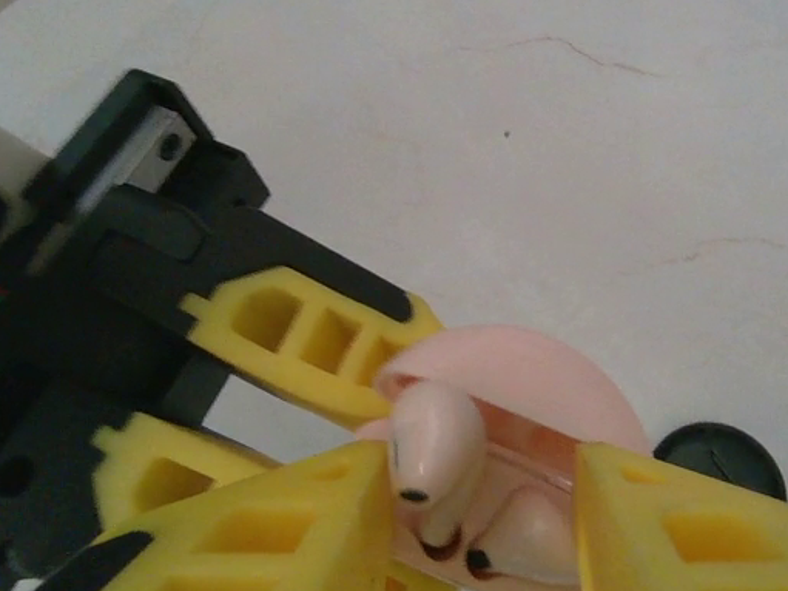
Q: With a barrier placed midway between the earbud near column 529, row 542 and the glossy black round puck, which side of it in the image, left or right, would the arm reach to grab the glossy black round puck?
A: Right
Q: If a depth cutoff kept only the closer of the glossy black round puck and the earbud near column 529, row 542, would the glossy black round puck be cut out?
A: Yes
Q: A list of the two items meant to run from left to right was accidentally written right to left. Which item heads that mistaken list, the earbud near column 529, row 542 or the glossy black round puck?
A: The glossy black round puck
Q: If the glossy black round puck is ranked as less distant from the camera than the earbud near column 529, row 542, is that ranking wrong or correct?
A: Wrong
